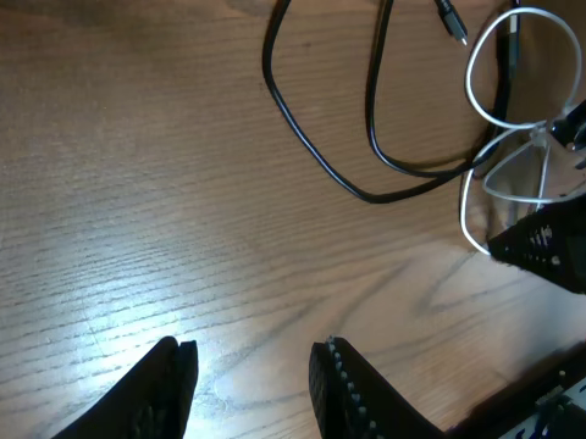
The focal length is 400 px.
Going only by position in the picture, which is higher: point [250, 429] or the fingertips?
the fingertips
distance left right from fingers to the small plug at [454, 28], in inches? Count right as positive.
+5.4
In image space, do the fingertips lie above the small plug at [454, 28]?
no
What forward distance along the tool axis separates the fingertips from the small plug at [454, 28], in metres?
0.228
